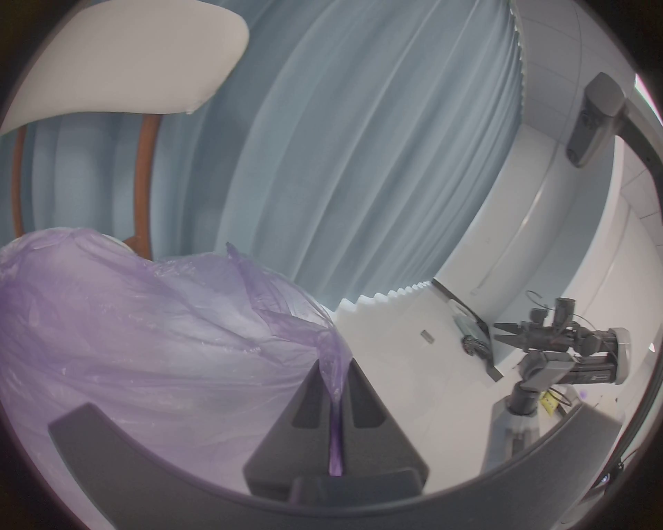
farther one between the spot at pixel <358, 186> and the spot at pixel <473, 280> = spot at pixel <473, 280>
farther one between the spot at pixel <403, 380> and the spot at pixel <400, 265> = spot at pixel <400, 265>
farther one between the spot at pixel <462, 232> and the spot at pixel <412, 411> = spot at pixel <462, 232>
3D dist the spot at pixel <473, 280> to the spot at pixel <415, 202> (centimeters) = 199
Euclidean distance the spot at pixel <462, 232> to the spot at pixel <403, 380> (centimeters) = 165
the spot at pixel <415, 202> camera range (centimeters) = 76
